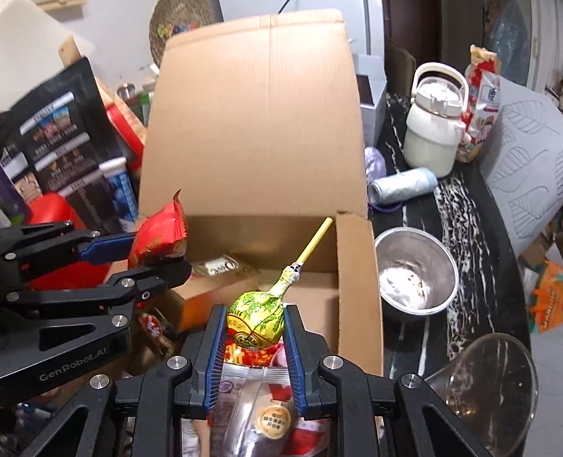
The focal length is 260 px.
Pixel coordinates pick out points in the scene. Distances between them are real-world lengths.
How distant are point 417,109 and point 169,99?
35.5 centimetres

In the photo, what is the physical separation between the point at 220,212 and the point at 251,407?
170 millimetres

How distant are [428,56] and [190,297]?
386.2 centimetres

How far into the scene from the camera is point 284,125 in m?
0.232

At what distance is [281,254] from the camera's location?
0.888ft

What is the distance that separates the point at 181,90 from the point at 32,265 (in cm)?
23.5

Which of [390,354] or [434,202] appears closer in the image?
[390,354]

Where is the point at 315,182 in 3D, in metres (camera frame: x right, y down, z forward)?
(0.031, -0.041, 0.227)

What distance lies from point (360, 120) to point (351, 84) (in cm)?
4.2

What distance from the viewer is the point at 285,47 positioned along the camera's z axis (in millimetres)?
235

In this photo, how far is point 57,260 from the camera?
11.8 cm

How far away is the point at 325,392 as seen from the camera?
6.6 centimetres

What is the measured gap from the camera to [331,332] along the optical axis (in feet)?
0.786

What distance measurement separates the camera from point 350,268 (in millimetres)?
175

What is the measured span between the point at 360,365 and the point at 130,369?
0.221 meters

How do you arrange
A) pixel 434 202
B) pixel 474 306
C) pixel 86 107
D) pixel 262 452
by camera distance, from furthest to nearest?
pixel 434 202
pixel 474 306
pixel 86 107
pixel 262 452

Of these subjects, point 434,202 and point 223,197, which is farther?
point 434,202

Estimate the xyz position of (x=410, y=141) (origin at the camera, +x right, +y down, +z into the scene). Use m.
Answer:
(0.217, -0.145, 0.381)

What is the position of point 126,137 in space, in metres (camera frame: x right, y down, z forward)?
(-0.172, -0.106, 0.244)

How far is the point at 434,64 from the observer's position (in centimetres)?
31.4

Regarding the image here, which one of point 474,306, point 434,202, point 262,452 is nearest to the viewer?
point 262,452

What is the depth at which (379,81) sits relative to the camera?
0.470 meters
